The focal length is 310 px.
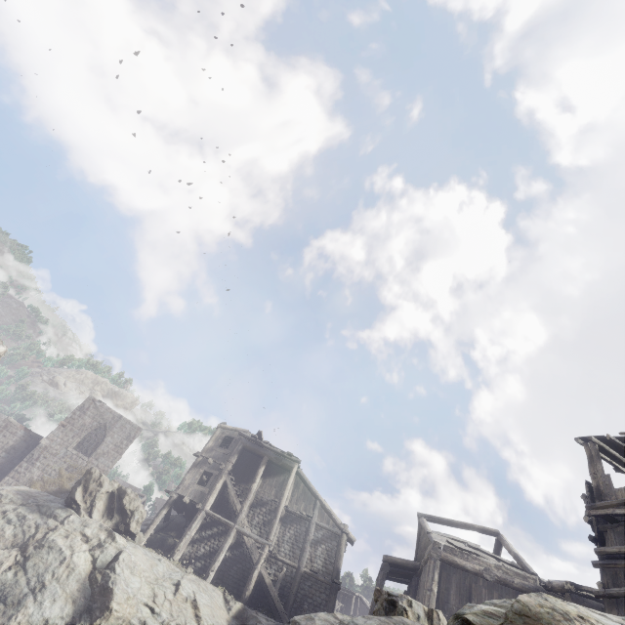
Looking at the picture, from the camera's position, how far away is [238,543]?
21.4 m

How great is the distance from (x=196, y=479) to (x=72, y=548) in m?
8.31

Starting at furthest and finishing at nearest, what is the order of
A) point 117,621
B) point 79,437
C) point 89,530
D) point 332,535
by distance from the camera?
point 79,437 > point 332,535 > point 89,530 > point 117,621

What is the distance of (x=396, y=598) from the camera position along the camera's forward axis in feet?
21.5

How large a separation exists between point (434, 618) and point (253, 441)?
1973 centimetres

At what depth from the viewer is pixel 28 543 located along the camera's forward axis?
1410cm

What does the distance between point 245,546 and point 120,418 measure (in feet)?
58.6

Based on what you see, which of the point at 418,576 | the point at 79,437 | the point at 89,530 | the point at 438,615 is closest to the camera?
the point at 438,615

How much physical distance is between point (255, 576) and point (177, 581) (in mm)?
5508

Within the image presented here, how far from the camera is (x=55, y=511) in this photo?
15.7 m

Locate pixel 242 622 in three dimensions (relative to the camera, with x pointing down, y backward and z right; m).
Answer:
(16.05, -16.17, -3.61)

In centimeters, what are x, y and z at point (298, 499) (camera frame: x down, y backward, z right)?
(1433, -2395, -109)

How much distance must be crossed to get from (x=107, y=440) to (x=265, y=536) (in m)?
17.8

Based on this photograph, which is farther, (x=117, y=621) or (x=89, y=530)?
(x=89, y=530)

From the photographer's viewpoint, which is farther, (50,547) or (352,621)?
(50,547)

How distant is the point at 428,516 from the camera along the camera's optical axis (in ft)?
71.1

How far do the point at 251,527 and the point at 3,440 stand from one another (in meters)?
23.2

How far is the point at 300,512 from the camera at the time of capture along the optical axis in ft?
75.1

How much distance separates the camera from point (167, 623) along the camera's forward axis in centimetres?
1324

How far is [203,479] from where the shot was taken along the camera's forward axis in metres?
25.8

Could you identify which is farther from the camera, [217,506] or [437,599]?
[217,506]

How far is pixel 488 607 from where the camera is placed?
7.13 ft

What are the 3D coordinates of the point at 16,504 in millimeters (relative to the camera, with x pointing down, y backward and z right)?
(9811, -15977, -15153)
